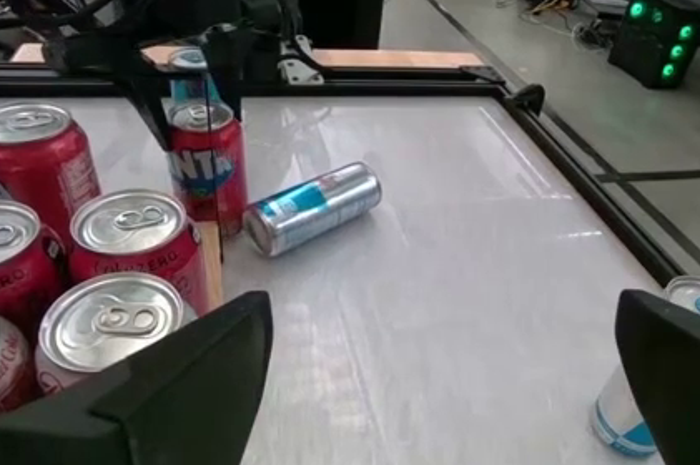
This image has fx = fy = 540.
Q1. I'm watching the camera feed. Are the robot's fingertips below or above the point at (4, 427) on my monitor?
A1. The robot's fingertips appear above the point at (4, 427) in the camera image.

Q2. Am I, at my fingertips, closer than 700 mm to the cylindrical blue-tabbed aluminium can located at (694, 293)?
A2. Yes

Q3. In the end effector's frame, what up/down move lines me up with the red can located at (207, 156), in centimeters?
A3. The gripper should go 4.3 cm down.

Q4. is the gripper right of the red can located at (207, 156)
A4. Yes

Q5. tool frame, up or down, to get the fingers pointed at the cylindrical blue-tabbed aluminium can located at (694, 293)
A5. Shift down.

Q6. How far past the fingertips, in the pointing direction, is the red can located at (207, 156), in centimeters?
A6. 34.3 cm ahead.

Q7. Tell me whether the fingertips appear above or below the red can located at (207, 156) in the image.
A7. In the image, the fingertips are below the red can located at (207, 156).

